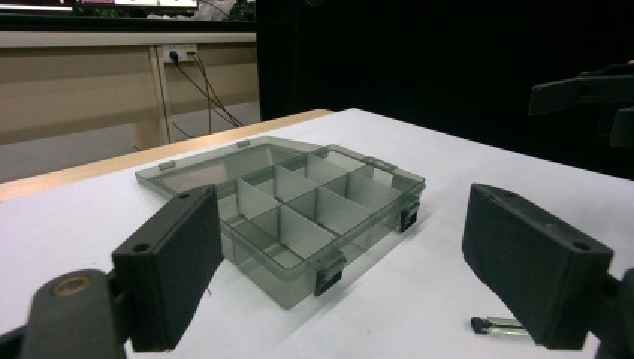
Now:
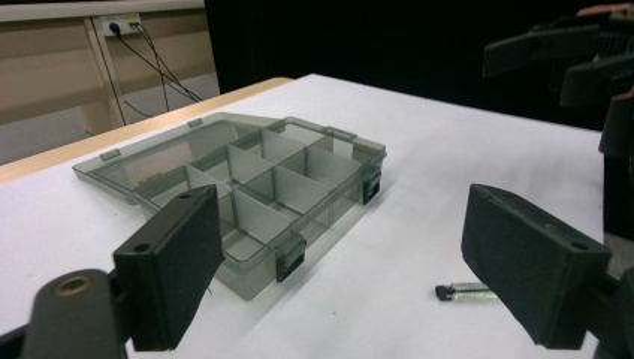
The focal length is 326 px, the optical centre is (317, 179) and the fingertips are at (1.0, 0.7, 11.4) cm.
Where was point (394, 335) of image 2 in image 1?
out of view
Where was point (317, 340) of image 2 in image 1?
[351, 354]
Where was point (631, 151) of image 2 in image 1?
out of view
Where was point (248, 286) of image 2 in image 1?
[288, 295]
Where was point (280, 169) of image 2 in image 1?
[323, 190]
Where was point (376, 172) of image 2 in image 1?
[414, 202]
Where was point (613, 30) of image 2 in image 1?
out of view
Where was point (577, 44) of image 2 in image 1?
[627, 91]
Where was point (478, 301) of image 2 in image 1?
[515, 338]
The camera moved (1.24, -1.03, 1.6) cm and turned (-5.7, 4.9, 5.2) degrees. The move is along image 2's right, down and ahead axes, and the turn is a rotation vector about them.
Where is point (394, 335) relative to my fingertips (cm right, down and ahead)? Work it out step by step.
In image 1: out of view, so can't triangulate
Depth ≈ 20.0 cm
Right of the camera ≈ 4.8 cm
Down from the camera ≈ 9.7 cm
Offset = (right, down, depth) - fingertips = (4.8, 9.7, 20.0) - (1.0, 0.7, 11.4) = (3.8, 9.0, 8.6) cm
Between the fingers? no
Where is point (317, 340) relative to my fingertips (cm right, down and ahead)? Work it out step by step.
In image 1: (351, 354)
Lens distortion: small
Corrected for the turn = (351, 354) rotated by (5.7, -4.9, -5.2) degrees = (336, 311)
Shift in y = 311 - 340 = -29 px
Pixels from centre = 311 - 179 = 132 px
Depth = (focal length · move down - pixels from centre · move ahead) / shift = (326 · (-1.03) - 132 · 1.6) / (-29) = (-335.78 - 211.2) / (-29) = -546.98 / (-29) = 18.9 cm
Right of the camera = (x - centre x) · depth / focal length = (317 - 317) · 18.9 / 326 = 0.0 cm
Down from the camera = (y - centre y) · depth / focal length = (340 - 179) · 18.9 / 326 = 9.3 cm
Offset = (right, down, depth) - fingertips = (0.0, 9.3, 18.9) - (1.0, 0.7, 11.4) = (-1.0, 8.6, 7.5) cm
Between the fingers? no
